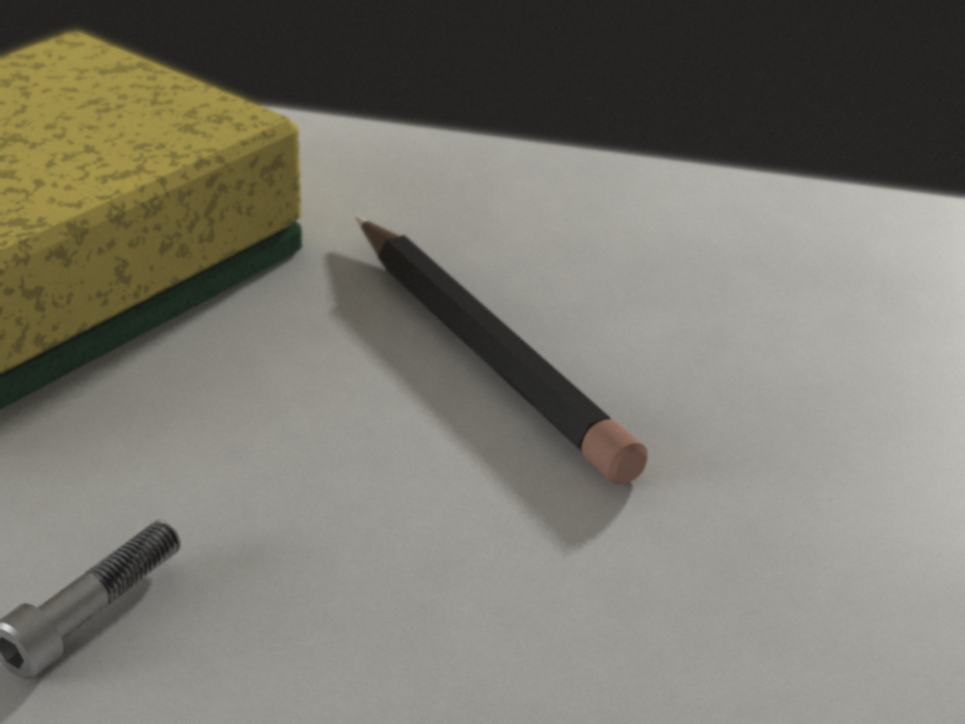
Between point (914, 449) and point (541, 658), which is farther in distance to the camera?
point (914, 449)

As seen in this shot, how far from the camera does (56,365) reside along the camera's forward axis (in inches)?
11.86

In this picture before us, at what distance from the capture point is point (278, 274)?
336mm

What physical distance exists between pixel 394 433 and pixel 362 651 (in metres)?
0.054

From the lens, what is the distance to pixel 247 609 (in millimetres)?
256

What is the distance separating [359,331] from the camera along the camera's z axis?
0.320 m

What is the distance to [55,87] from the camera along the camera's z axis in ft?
1.107

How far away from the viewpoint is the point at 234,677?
24.4 centimetres

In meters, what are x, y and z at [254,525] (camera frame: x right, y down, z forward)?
(-0.036, 0.026, 0.272)

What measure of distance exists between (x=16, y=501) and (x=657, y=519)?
10.2cm

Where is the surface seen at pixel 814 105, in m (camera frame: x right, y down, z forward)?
(0.491, -0.380, 2.559)

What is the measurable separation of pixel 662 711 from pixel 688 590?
0.086 feet

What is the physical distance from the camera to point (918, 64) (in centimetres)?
269.5

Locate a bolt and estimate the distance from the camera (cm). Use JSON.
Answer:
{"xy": [80, 600], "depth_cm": 24.6}

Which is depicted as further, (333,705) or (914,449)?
(914,449)

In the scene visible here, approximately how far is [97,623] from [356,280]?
0.104 meters

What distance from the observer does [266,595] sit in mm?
258
